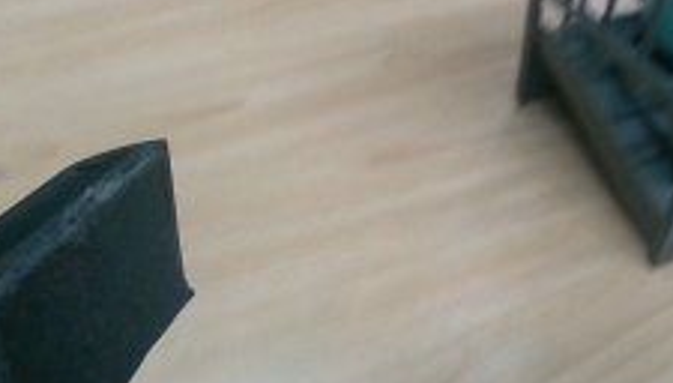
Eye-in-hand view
Which is the more distant of the spot at pixel x=219, y=184 and the spot at pixel x=124, y=288?
Answer:
the spot at pixel x=219, y=184
Which is the more distant of the spot at pixel x=378, y=243 and the spot at pixel x=381, y=64?
Answer:
the spot at pixel x=381, y=64
Which is the more distant of the spot at pixel x=55, y=297 and the spot at pixel x=327, y=145?
Answer:
the spot at pixel x=327, y=145
